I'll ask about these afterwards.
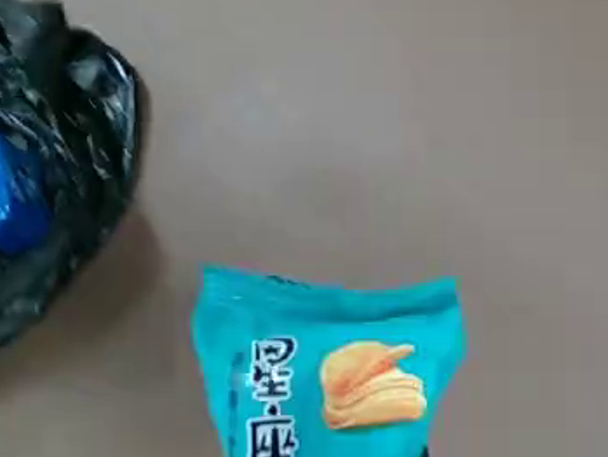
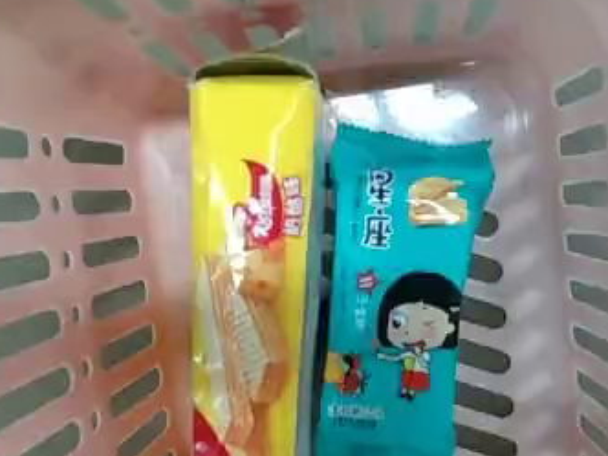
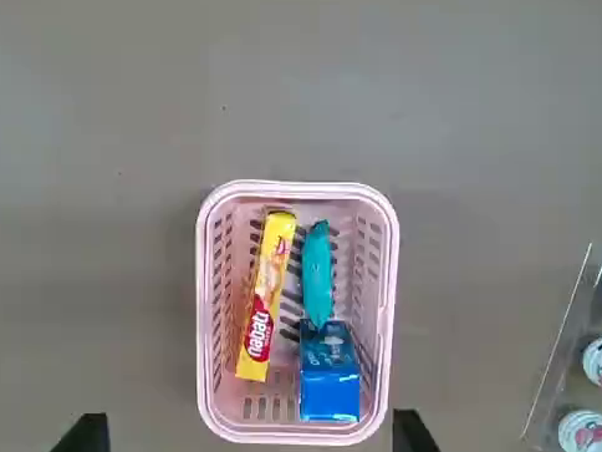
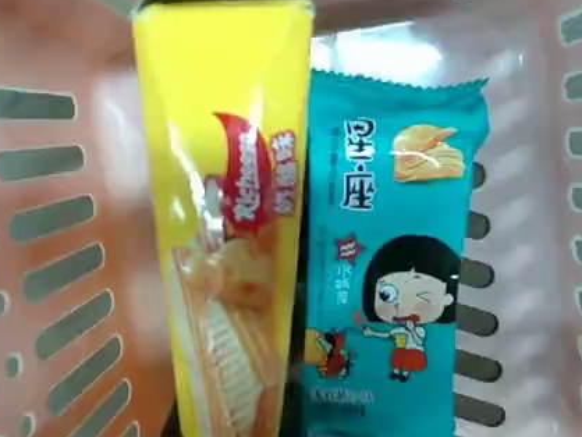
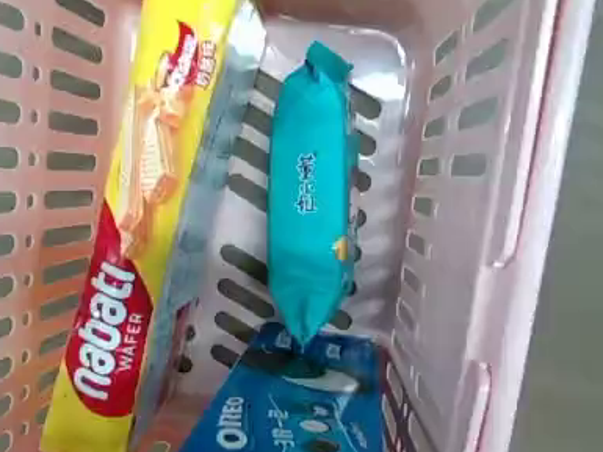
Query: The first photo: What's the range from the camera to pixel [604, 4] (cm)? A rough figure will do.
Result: Somewhere near 55 centimetres.
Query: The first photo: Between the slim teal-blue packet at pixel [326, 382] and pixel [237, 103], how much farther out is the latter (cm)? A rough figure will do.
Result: 50 centimetres more distance.
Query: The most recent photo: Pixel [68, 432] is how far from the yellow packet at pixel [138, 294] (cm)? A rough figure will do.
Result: About 7 centimetres, straight-line.
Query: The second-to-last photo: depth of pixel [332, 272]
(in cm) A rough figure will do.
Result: Around 16 centimetres.
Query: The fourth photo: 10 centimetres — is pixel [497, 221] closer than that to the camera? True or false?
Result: false
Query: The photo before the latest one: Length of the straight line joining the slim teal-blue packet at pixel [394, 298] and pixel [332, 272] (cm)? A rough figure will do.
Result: Best guess: 2 centimetres.
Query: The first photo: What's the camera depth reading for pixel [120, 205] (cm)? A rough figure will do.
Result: I'd estimate 62 centimetres.
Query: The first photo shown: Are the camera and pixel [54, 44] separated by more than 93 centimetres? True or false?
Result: false
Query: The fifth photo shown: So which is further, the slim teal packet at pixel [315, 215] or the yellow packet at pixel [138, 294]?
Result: The slim teal packet is deeper.
